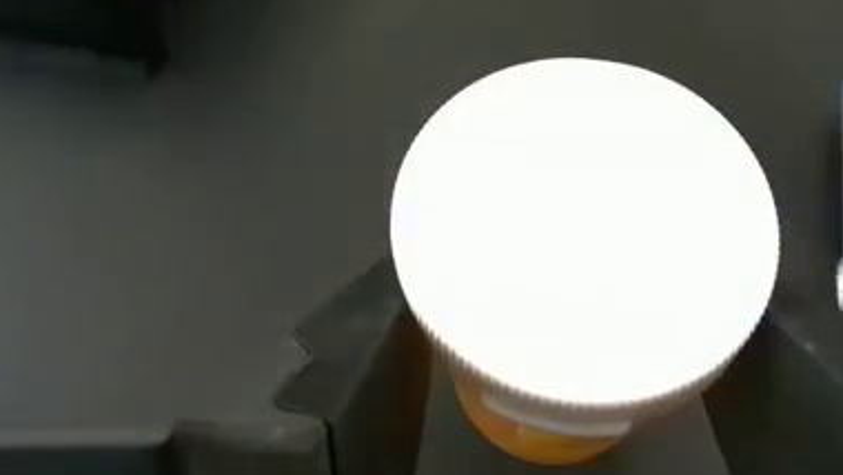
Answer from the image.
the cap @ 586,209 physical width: 4.4 cm
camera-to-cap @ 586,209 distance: 8.3 cm
